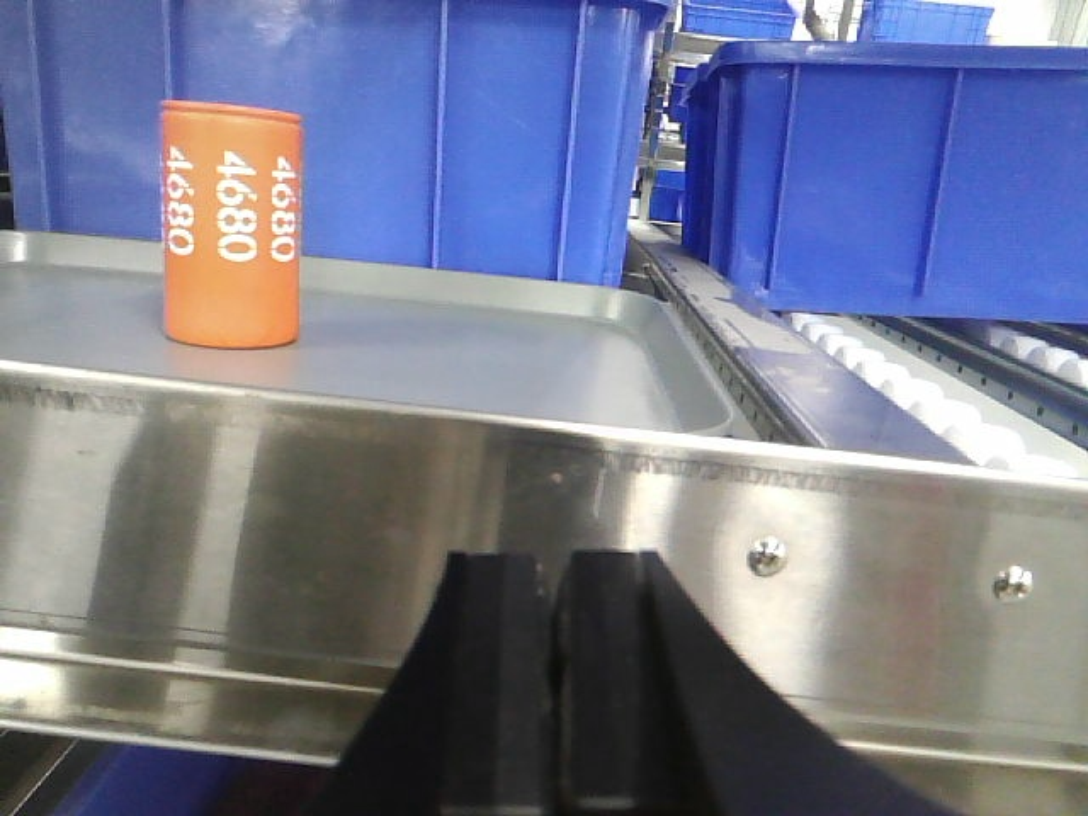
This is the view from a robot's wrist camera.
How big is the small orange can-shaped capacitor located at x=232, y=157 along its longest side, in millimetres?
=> 80 mm.
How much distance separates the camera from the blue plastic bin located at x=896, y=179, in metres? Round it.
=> 0.55 m.
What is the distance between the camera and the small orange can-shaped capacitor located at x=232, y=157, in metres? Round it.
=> 0.28 m.
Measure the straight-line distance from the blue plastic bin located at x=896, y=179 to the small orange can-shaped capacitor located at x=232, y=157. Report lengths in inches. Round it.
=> 17 in.
